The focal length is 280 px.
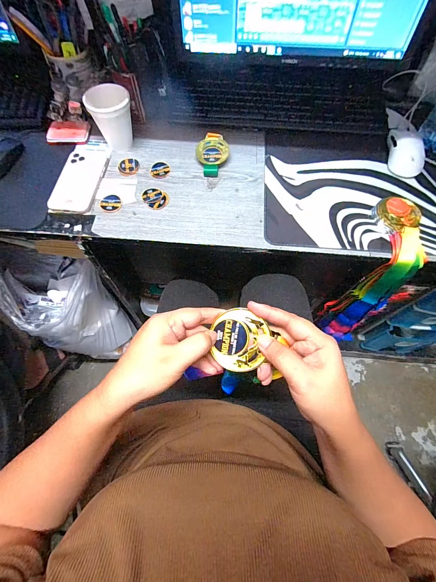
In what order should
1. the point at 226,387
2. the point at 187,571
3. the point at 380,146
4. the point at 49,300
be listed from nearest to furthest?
the point at 187,571 → the point at 226,387 → the point at 380,146 → the point at 49,300

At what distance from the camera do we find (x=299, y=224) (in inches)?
18.92

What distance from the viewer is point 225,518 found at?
222mm

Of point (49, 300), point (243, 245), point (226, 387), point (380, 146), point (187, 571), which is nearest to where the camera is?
point (187, 571)

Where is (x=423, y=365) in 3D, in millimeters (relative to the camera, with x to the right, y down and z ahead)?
(767, 278, 1025)

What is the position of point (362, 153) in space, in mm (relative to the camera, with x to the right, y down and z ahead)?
(302, -287, 576)

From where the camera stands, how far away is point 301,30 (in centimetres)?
50.6

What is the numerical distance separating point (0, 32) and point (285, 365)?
2.637 ft

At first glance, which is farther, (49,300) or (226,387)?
(49,300)

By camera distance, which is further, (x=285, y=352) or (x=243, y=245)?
(x=243, y=245)

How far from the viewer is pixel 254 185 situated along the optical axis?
522 mm

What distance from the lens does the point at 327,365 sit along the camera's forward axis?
253 millimetres

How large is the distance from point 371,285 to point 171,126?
0.522 metres

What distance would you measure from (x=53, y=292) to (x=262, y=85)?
71.5 centimetres

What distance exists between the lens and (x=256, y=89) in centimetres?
56.1

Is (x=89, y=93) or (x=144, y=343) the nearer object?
(x=144, y=343)

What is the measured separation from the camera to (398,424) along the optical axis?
3.113 ft

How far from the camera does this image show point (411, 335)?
2.953ft

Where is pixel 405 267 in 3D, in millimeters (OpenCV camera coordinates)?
(310, -38, 453)

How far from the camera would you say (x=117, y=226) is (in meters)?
0.476

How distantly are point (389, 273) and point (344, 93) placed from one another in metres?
0.386

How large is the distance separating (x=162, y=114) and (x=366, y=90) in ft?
1.370

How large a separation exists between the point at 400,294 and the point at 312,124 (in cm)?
45.6
